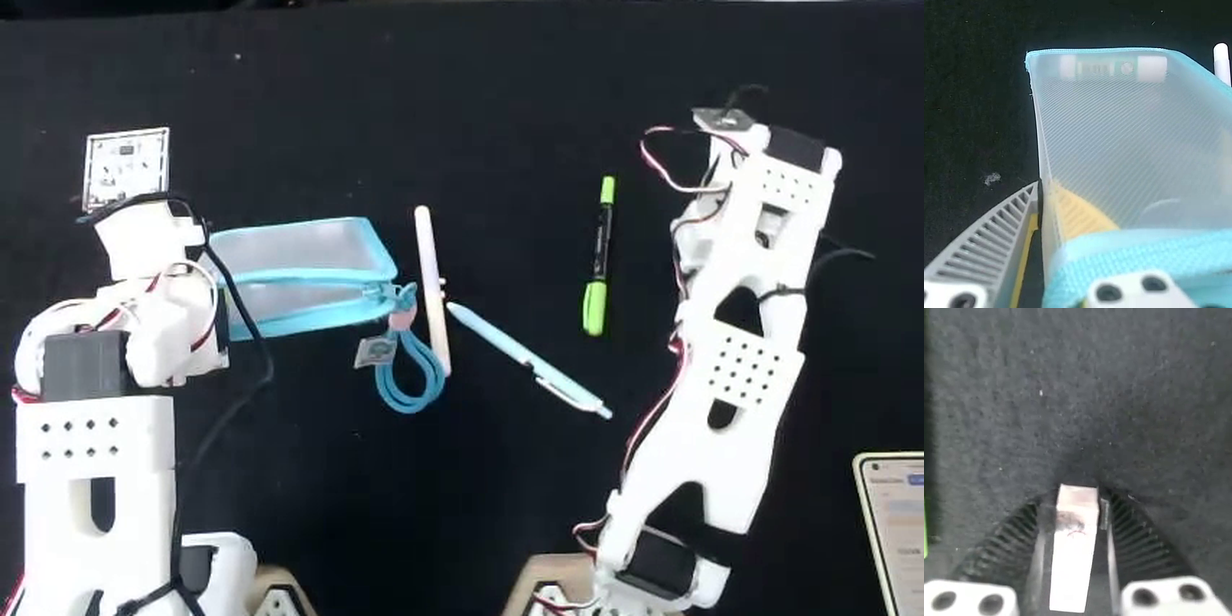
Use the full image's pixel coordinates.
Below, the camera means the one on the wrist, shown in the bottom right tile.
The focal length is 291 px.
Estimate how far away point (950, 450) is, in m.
0.113
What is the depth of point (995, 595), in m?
0.075
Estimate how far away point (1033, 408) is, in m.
0.101
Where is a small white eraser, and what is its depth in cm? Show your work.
Pixel: (1073, 546)
Edge pixels: (1053, 547), (1094, 550)
Apparent span = sqrt((1094 - 1053)**2 + (550 - 547)**2) = 41 px
Real span ~ 1.7 cm
Depth = focal length * real span / apparent span = 291 * 1.7 / 41 = 12.1 cm
